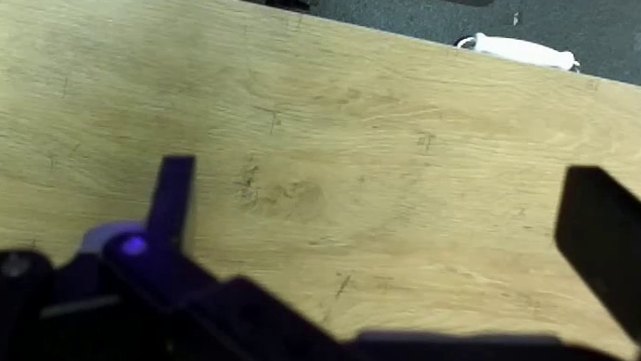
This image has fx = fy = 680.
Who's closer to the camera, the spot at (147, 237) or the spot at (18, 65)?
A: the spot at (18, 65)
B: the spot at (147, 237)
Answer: B
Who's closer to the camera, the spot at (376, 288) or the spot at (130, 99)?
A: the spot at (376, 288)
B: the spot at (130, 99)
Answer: B
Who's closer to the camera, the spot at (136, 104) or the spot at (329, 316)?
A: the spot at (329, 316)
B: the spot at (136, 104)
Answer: B
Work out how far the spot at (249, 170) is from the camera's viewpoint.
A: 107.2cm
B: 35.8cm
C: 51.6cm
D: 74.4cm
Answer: C
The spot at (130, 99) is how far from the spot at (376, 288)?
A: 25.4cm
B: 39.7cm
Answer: A
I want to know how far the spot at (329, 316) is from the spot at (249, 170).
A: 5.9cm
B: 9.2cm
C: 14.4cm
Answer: C
